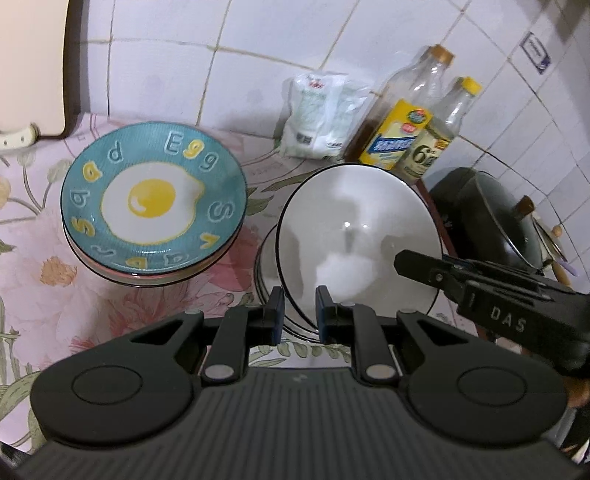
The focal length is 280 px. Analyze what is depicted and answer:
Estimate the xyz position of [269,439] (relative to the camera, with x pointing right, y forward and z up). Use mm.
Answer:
(-5, 40, -39)

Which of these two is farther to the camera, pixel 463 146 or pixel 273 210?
pixel 463 146

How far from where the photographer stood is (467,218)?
46.0 cm

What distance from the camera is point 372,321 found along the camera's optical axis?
0.08 metres

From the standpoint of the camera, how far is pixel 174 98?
0.34 metres

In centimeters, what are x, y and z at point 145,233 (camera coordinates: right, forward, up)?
(-14.8, 23.8, -0.4)

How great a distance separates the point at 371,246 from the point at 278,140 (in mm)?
301

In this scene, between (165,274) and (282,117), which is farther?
(282,117)

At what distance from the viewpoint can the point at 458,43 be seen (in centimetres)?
30.8

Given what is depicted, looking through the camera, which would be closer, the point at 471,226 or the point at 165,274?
the point at 165,274

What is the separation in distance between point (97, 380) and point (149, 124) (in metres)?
0.32

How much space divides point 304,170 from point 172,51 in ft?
0.86

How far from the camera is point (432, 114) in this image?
37.2cm

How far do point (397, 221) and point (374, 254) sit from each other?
29 millimetres

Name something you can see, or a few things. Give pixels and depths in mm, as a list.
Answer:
- teal egg plate [155, 196]: 264 mm
- dark wok [490, 229]: 409 mm

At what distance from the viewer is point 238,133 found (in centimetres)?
41.1

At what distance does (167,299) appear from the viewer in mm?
233

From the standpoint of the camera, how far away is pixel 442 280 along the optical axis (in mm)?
154
